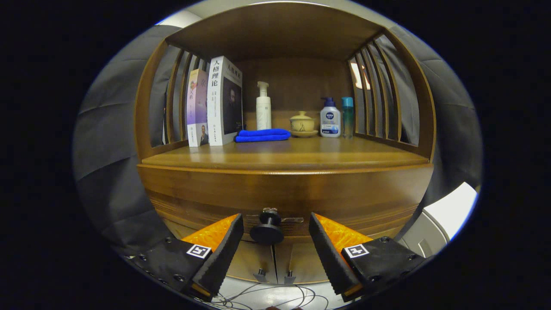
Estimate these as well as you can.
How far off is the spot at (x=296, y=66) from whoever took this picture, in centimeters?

39.9 cm

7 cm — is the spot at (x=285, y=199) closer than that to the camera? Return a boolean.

False

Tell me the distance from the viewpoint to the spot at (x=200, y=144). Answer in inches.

12.2 in

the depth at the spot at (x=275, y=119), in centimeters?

46.2 cm

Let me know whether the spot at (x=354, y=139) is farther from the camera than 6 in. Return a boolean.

True

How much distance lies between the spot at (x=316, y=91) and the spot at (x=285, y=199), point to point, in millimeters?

438 mm

